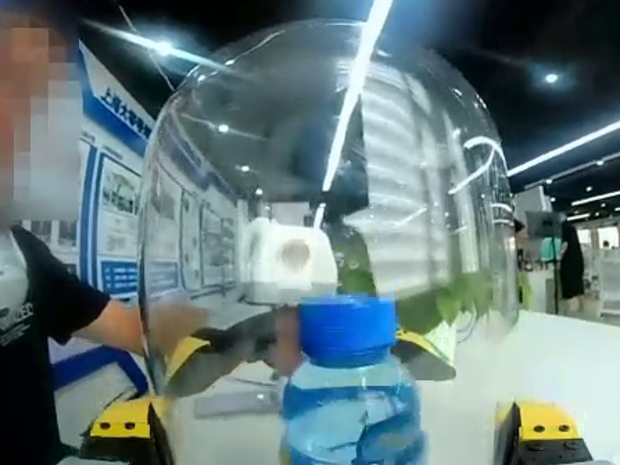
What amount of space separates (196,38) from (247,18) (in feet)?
1.626

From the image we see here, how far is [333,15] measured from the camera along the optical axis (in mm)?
1843

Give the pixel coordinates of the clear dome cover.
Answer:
(323, 226)

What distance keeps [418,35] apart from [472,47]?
1.695 ft

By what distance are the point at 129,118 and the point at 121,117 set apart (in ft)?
0.457

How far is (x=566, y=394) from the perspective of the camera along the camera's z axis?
279 millimetres

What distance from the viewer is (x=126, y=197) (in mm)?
2099

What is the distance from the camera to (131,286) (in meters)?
2.063

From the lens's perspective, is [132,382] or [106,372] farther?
[132,382]

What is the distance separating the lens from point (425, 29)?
1905 mm

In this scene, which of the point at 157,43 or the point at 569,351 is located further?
the point at 157,43

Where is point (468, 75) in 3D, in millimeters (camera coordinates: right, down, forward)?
(1520, -1624, 2320)

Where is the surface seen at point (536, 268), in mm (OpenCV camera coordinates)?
(2890, 395, 2929)

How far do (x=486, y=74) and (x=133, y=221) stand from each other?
354.0cm

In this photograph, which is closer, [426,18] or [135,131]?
[426,18]

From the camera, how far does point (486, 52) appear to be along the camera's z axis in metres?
1.939

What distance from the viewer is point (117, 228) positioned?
1.938 metres

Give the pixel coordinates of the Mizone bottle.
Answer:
(355,454)

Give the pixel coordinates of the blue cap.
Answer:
(348, 329)

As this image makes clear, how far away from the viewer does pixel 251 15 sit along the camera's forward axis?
1847 millimetres
